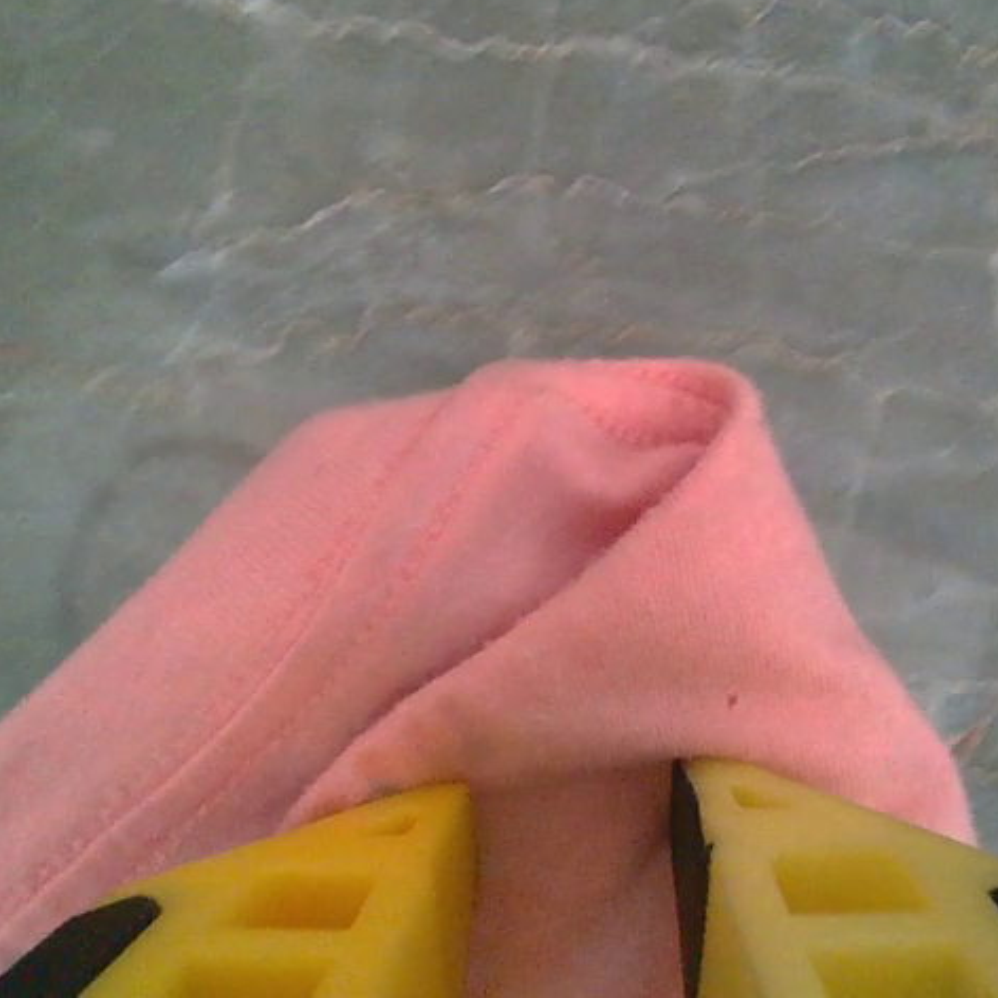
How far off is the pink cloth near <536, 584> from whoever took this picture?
9.0 centimetres
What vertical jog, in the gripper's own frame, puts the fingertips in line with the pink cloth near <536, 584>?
up: 2.4 centimetres
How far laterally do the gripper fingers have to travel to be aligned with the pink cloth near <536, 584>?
left: 0.4 centimetres
